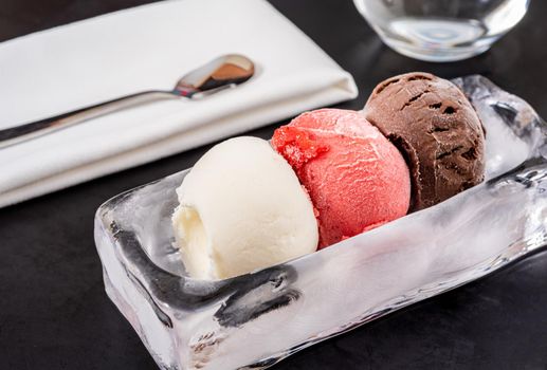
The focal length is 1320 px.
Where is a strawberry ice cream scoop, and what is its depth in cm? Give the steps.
Pixel: (345, 171)
Endpoints: (298, 116), (388, 221)
Apparent size = √((388 − 298)² + (221 − 116)²) = 138 px
Actual size ≈ 5.1 cm
Distance from the camera = focal length × actual size ÷ apparent size = 1320 × 5.1 ÷ 138 = 48.8 cm
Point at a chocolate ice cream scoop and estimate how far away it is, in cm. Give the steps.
Pixel: (431, 133)
Endpoints: (396, 76), (463, 189)
Apparent size = √((463 − 396)² + (189 − 76)²) = 131 px
Actual size ≈ 5.0 cm
Distance from the camera = focal length × actual size ÷ apparent size = 1320 × 5.0 ÷ 131 = 50.4 cm
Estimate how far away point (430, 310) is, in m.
0.50
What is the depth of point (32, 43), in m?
0.64
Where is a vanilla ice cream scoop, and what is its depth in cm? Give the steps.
Pixel: (241, 211)
Endpoints: (180, 248), (296, 178)
Apparent size = √((296 − 180)² + (248 − 178)²) = 135 px
Actual size ≈ 4.8 cm
Distance from the camera = focal length × actual size ÷ apparent size = 1320 × 4.8 ÷ 135 = 46.9 cm
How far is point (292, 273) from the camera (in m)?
0.45
